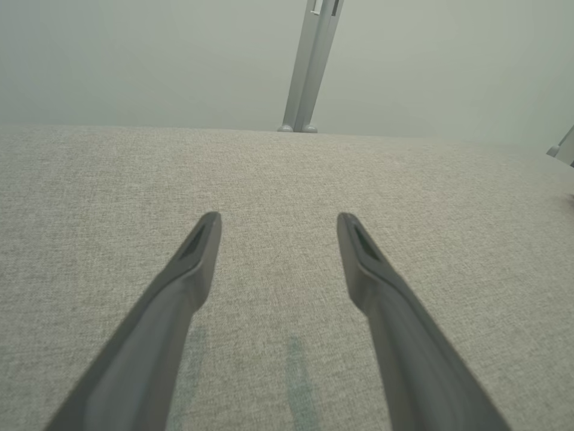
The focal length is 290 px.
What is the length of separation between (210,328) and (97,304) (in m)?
0.056

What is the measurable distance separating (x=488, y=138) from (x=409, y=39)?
0.488 meters

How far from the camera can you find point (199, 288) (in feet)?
0.261

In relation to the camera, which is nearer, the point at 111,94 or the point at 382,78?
the point at 111,94

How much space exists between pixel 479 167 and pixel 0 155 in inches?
19.56

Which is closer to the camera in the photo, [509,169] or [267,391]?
[267,391]

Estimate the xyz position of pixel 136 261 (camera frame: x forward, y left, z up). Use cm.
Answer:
(15.9, 8.4, -2.6)

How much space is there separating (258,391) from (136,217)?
0.127m

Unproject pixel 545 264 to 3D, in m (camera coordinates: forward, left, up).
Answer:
(0.239, -0.206, -0.039)

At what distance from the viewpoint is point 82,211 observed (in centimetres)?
17.8

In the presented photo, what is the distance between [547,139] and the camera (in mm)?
1032

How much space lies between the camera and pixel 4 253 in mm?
144

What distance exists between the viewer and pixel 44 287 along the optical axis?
13.6cm

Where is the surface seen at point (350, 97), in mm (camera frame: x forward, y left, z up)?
(677, -148, 276)

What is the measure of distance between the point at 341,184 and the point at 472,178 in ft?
0.580

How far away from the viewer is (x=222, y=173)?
0.241 m

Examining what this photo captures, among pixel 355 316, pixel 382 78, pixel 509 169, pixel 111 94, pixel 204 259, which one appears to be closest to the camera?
pixel 204 259

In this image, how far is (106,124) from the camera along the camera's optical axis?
53.9 cm

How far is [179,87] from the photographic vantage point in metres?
0.540

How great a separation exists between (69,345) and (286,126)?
61.8 cm

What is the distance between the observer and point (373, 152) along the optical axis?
34.8 centimetres

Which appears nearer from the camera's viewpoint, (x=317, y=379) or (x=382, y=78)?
(x=317, y=379)

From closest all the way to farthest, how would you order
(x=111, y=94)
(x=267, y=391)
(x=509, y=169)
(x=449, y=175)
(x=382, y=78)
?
1. (x=267, y=391)
2. (x=449, y=175)
3. (x=509, y=169)
4. (x=111, y=94)
5. (x=382, y=78)
